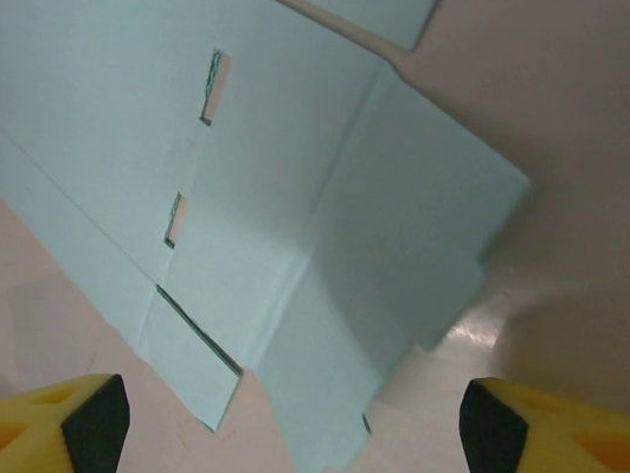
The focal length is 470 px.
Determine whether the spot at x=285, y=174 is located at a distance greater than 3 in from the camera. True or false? true
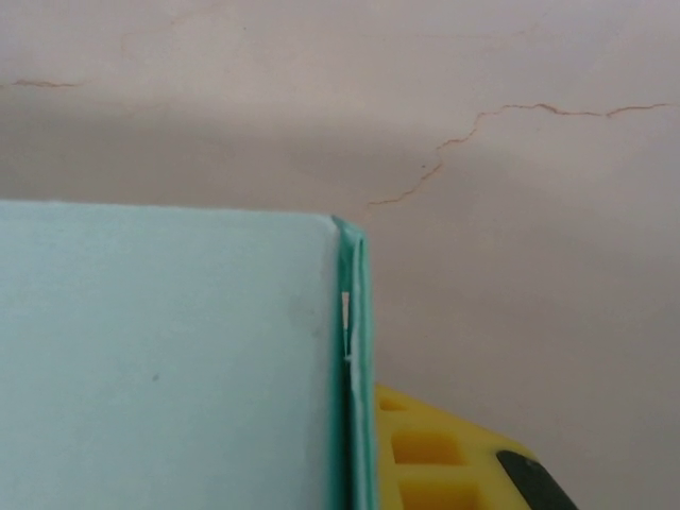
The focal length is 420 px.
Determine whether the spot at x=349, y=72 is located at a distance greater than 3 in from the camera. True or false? true
